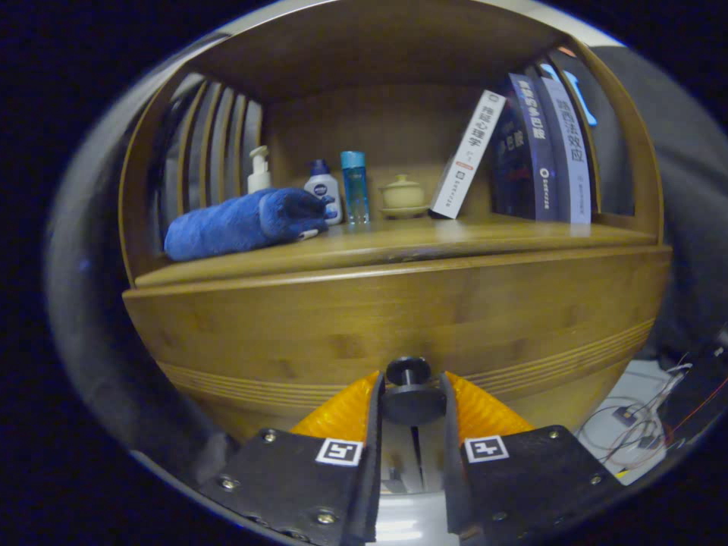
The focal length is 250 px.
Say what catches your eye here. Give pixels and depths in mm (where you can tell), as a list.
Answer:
- blue bottle [354, 186]: 386 mm
- small white bottle [321, 189]: 403 mm
- wooden countertop [468, 232]
- lidded cup [403, 196]: 359 mm
- rolled blue towel [244, 221]: 204 mm
- white pump bottle [258, 171]: 373 mm

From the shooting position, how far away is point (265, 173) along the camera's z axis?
38.1cm

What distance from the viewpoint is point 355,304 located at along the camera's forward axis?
138mm

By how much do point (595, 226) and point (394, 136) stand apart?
408 mm

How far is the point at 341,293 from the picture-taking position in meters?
0.137

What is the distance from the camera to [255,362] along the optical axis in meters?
0.154

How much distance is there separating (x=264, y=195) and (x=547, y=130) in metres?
0.350

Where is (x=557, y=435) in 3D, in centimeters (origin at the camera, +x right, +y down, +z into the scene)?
(6.1, 6.4, 4.6)

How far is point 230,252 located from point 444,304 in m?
0.202

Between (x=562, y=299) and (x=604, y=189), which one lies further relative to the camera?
(x=604, y=189)

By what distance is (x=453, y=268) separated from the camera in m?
0.128

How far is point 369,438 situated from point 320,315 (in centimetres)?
8.3

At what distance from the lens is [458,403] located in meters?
0.095

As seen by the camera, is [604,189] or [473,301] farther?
[604,189]

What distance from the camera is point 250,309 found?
0.145m

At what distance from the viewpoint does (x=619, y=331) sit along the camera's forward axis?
0.120 meters

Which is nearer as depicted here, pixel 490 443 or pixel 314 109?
pixel 490 443

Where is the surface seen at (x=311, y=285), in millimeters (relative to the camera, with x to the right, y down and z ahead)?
(-30, 8, 138)
